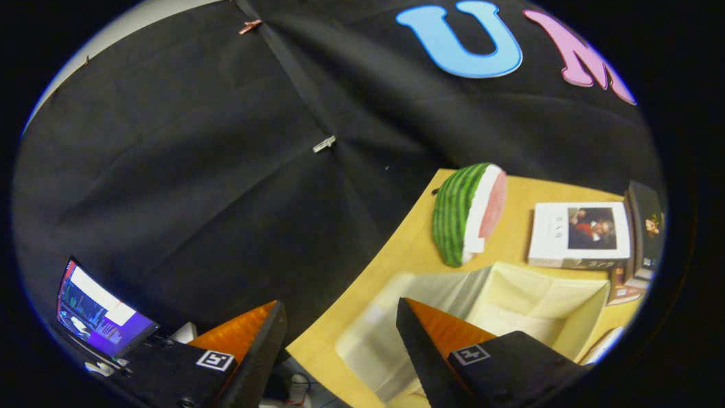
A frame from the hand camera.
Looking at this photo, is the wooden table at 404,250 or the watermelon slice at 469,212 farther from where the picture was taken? It would be the wooden table.
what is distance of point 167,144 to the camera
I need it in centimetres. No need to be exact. I'd say 55 centimetres.
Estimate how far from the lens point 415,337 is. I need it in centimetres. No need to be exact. 10 centimetres.
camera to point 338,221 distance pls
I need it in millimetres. Depth: 1036 millimetres.
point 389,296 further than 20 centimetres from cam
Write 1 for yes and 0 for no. 1
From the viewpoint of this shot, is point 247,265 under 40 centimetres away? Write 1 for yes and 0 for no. 0
